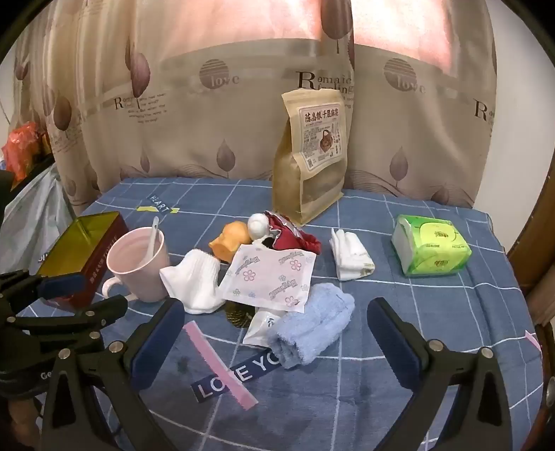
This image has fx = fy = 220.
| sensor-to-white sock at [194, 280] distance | 11 inches |
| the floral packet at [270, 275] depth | 9 inches |
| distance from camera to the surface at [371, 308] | 4 inches |
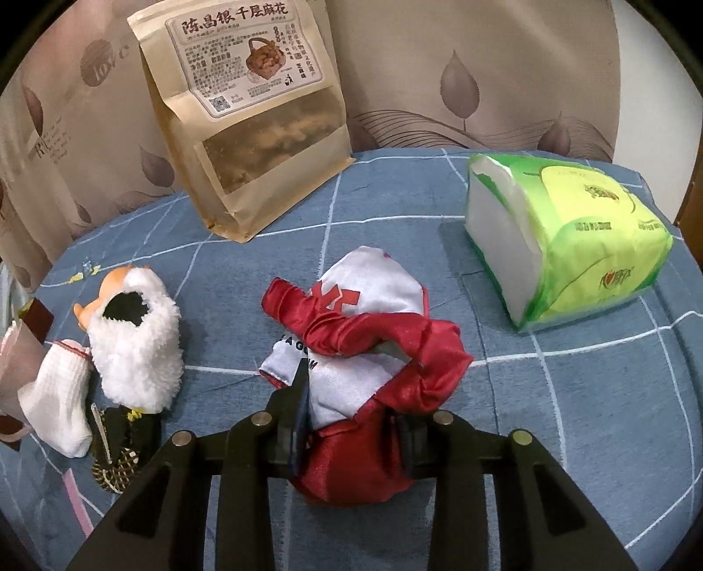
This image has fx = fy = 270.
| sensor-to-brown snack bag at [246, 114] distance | 7 inches |
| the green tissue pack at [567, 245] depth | 3 inches |
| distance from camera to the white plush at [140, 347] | 4 inches |
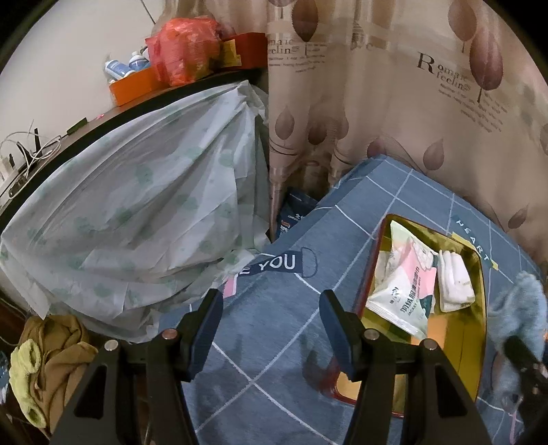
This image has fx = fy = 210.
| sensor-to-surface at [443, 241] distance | 9 inches |
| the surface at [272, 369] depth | 7 inches |
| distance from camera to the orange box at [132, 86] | 18 inches |
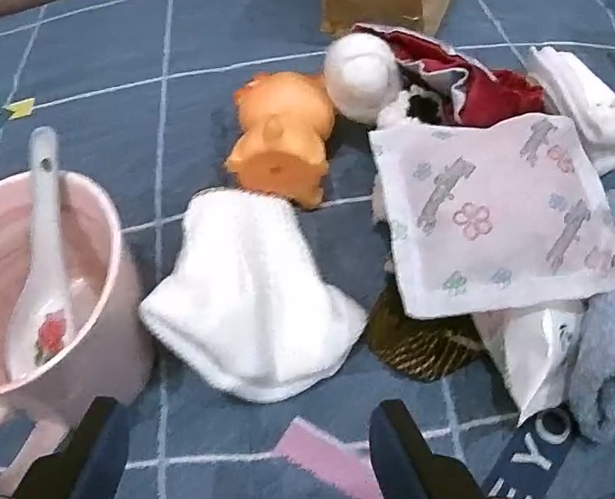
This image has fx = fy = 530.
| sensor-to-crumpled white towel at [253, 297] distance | 8 inches |
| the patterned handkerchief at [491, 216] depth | 7 inches |
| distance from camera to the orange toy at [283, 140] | 10 inches |
